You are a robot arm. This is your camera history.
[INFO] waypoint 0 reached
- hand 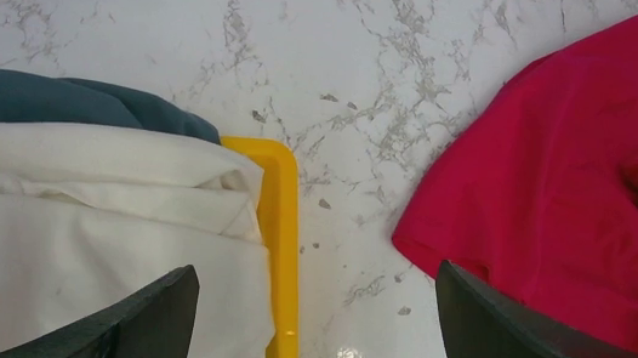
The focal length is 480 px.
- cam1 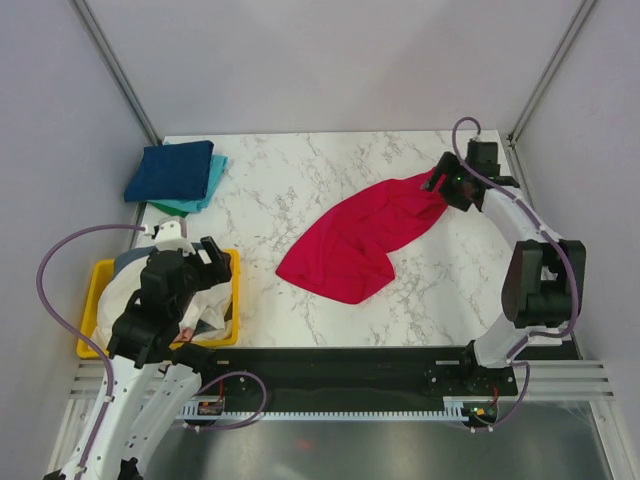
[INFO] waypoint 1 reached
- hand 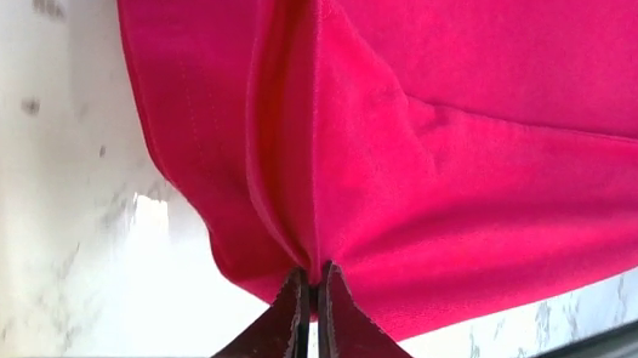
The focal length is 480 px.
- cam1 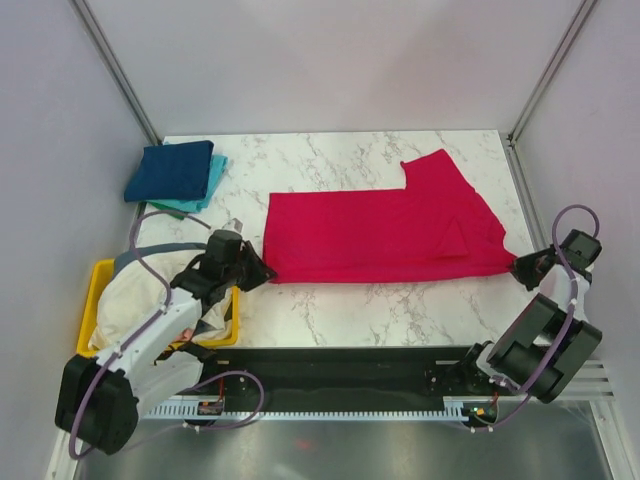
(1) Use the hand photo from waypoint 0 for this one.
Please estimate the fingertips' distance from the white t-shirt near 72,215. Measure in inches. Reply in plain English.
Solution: Distance from the fingertips to the white t-shirt near 72,215: 5.7 inches.
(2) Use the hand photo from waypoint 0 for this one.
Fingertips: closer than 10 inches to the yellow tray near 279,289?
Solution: yes
